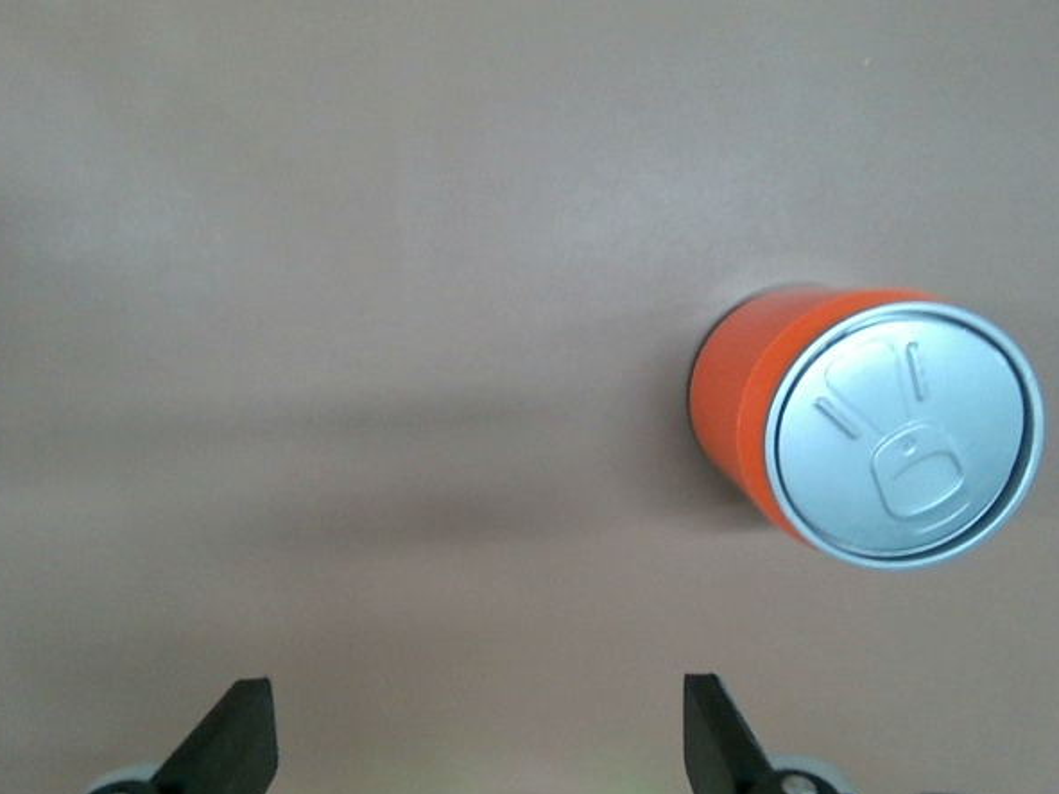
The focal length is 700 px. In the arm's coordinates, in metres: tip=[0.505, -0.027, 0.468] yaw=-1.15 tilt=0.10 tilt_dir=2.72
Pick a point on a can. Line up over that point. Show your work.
Can: at (873, 416)
Spot straight below the gripper: (547, 403)
Error right in the image ≈ 0.203 m
Error up in the image ≈ 0.021 m
Image right, in the arm's axes = (cos(yaw), sin(yaw)) = (cos(-1.15), sin(-1.15)) = (0.408, -0.913)
Image up, in the arm's axes = (-sin(yaw), cos(yaw)) = (0.913, 0.408)
Move = error right × image right + error up × image up = 0.203 × (0.408, -0.913) + 0.021 × (0.913, 0.408) = (0.102, -0.177) m
Goal = tip + move = (0.505, -0.027) + (0.102, -0.177) = (0.607, -0.204) m
Distance to move = √(0.102² + (-0.177)²) = 0.204 m
Lined up already (within 0.02 m)? 0.204 ≥ 0.02, so no
